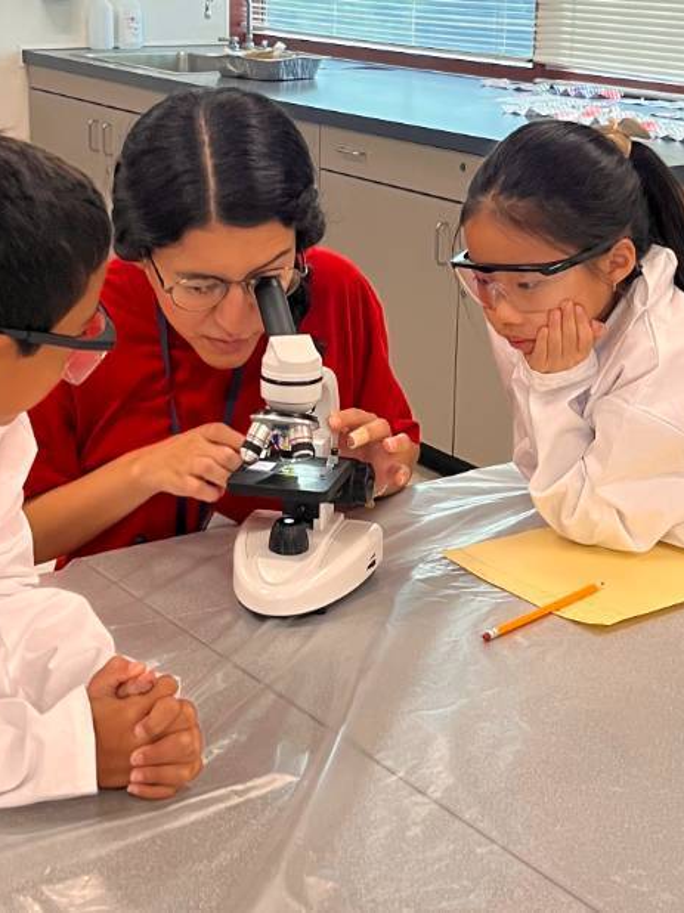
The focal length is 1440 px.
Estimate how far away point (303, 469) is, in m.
1.480
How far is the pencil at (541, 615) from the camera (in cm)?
147.7
